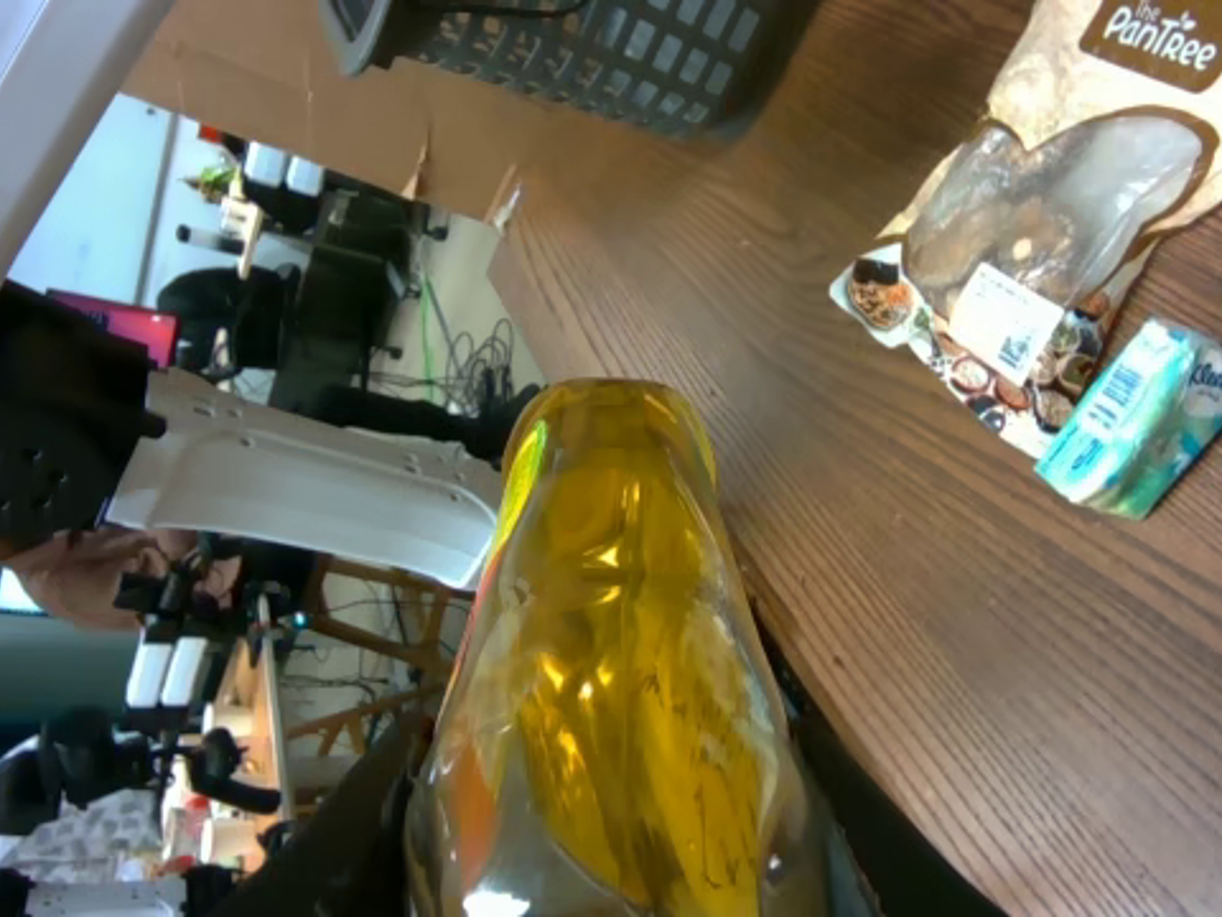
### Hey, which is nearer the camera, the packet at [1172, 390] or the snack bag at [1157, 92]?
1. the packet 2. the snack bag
1.

